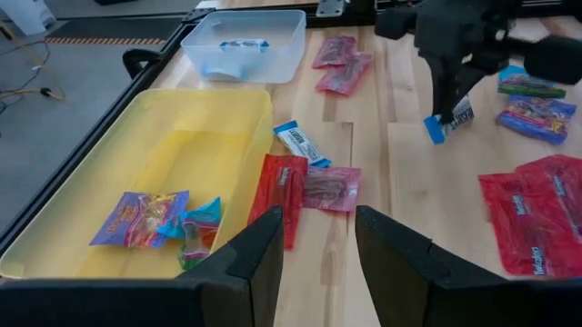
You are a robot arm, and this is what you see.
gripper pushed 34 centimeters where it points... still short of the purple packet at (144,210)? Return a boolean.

false

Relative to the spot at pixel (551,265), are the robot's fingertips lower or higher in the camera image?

The robot's fingertips are higher in the camera image.

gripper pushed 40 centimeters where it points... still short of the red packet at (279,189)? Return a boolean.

false

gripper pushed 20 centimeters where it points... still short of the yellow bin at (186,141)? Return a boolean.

true

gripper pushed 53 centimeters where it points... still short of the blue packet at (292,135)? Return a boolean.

false

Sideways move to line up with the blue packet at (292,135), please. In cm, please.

Maybe 1.3 centimeters left.

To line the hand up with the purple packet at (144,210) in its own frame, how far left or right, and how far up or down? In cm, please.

Shift 17.7 centimeters left and 10.1 centimeters down.

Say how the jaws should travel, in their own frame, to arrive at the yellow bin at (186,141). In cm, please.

Move 16.0 centimeters left, 5.2 centimeters down and 30.1 centimeters forward.

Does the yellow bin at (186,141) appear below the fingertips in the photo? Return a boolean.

False.

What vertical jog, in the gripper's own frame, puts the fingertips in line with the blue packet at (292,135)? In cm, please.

Shift 3.7 centimeters down.

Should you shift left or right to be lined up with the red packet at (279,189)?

Left, that's it.

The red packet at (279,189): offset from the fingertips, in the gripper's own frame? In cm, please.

The TCP reaches the red packet at (279,189) after a tool-frame translation of 2.6 centimeters left, 7.9 centimeters down and 19.9 centimeters forward.

